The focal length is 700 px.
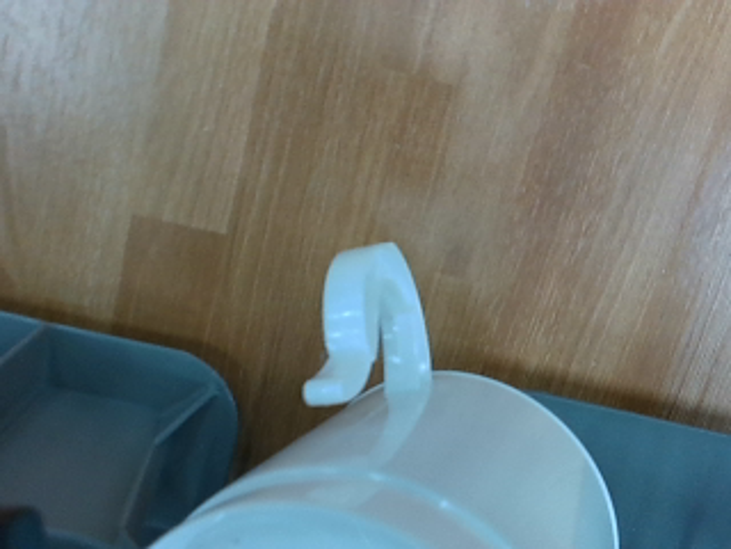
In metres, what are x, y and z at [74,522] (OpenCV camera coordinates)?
(-0.064, 0.053, 0.149)

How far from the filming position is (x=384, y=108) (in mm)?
201

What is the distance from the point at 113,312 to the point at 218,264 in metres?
0.035

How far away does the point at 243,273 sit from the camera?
0.693ft

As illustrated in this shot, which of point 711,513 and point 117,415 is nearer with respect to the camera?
point 117,415

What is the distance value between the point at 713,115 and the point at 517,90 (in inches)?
2.36

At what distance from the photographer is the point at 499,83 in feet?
0.661

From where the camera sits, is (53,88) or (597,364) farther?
(597,364)

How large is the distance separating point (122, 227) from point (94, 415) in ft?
0.176

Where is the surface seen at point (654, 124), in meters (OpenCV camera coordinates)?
(0.082, -0.044, 0.208)

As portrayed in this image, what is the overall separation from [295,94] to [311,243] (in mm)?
43

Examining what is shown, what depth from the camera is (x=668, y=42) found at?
0.663 ft

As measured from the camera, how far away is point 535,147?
0.680ft

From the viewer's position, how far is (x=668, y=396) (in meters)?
0.231

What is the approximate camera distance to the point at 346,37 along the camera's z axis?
19.5cm

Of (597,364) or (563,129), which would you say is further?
(597,364)

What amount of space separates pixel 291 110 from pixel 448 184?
51mm

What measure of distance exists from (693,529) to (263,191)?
170 millimetres

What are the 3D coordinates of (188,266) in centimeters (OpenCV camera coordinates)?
(-5.7, -0.2, 20.9)

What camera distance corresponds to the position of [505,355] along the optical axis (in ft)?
0.735

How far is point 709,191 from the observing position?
0.214m
